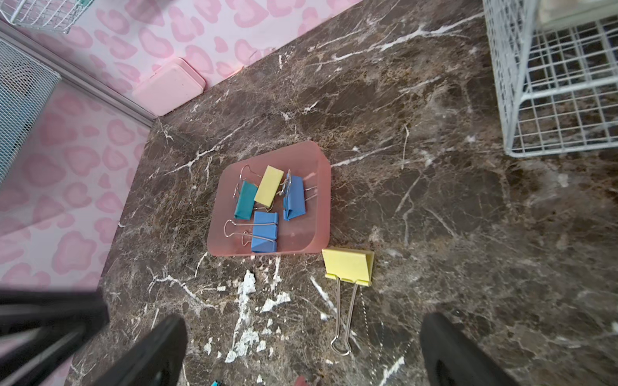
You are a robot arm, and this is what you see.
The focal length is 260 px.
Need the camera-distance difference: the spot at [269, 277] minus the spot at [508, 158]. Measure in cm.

9.8

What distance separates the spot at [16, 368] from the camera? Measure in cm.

15.3

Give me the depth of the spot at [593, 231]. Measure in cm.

20.3

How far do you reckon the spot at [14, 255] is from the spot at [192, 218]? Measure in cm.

39.2

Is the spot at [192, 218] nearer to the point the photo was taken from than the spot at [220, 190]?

no

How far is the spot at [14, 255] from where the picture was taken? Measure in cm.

51.4

